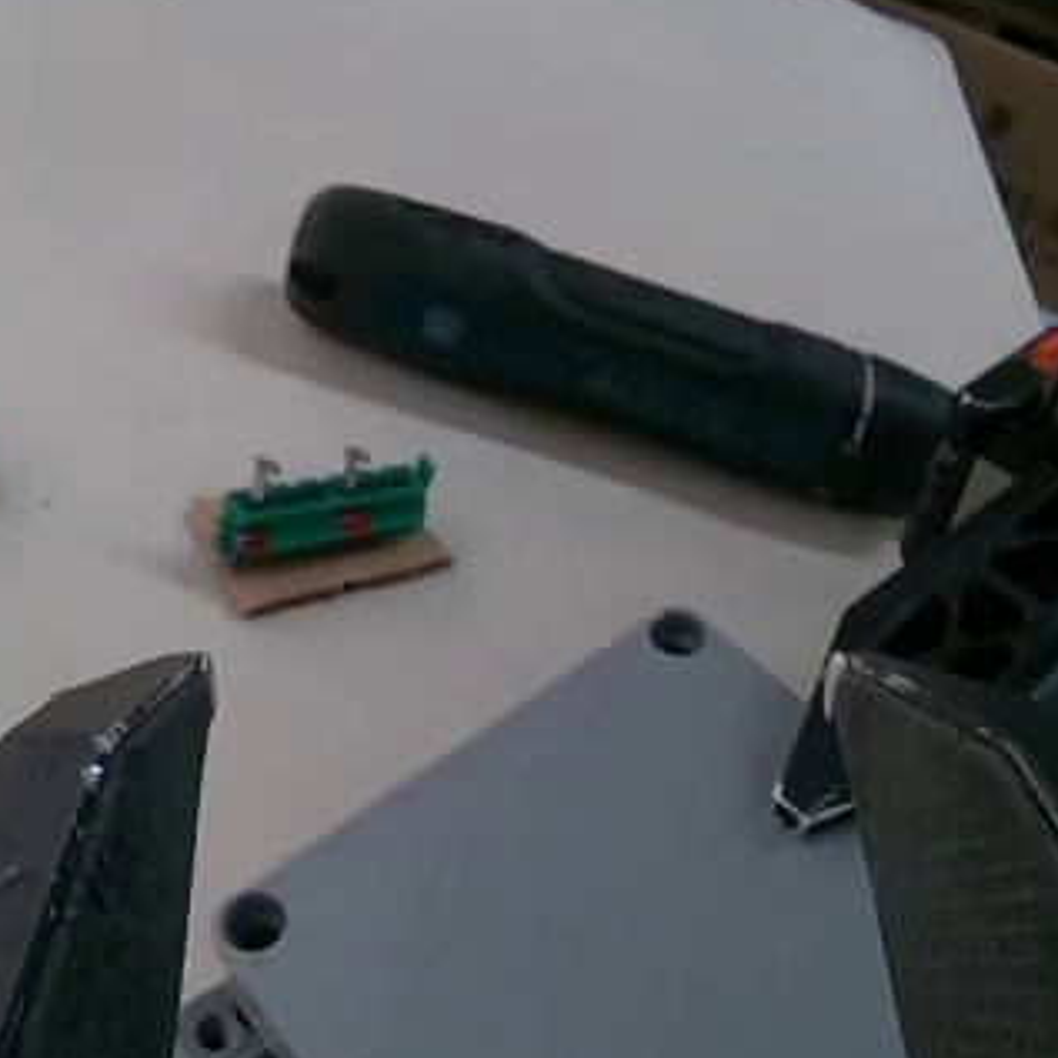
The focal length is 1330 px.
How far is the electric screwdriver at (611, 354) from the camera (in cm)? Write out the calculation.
True span: about 3.5 cm
Endpoints: (591, 418), (637, 279)
Span in the image = sqrt((637 - 591)^2 + (418 - 279)^2) = 146 px
Depth = focal length * true span / span in the image = 1330 * 3.5 / 146 = 31.9 cm
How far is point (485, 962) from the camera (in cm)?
15.1
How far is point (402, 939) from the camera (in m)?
0.153
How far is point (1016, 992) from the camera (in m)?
0.071
